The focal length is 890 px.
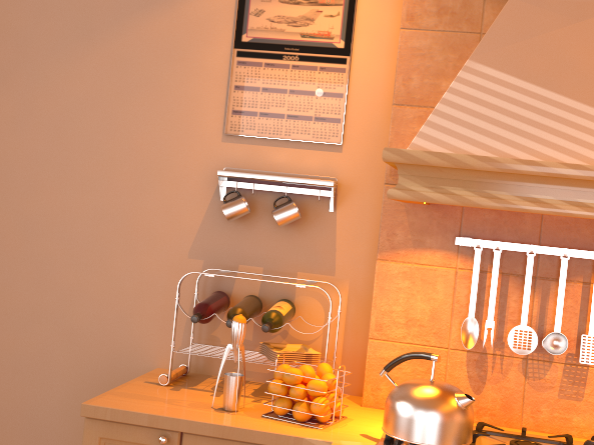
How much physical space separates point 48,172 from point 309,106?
3.25 ft

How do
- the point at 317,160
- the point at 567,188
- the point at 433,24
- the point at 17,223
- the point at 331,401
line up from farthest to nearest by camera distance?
the point at 17,223
the point at 317,160
the point at 433,24
the point at 331,401
the point at 567,188

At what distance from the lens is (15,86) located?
10.7ft

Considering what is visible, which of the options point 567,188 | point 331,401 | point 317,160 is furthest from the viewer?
point 317,160

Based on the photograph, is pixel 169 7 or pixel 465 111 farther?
pixel 169 7

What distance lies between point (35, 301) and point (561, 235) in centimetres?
186

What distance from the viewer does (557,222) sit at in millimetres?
2739

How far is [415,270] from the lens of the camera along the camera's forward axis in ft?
9.27

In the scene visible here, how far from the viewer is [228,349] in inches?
104

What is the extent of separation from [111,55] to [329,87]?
80 cm

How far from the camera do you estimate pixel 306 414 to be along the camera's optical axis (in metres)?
2.56

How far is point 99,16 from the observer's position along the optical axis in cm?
320

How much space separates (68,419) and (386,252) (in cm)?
133

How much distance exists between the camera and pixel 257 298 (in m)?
3.04

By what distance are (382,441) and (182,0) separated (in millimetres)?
1678

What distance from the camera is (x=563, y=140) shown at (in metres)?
2.29

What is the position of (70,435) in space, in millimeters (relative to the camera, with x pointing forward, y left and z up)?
(3222, 817, -770)

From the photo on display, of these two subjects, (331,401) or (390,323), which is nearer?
(331,401)

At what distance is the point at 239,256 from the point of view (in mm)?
3095

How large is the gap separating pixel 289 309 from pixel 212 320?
32 cm

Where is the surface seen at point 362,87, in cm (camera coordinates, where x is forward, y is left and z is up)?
(301, -22, 46)

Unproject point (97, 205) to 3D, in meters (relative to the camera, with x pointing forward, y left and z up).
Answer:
(3.20, 0.72, 0.06)

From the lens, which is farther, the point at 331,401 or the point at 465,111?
the point at 331,401
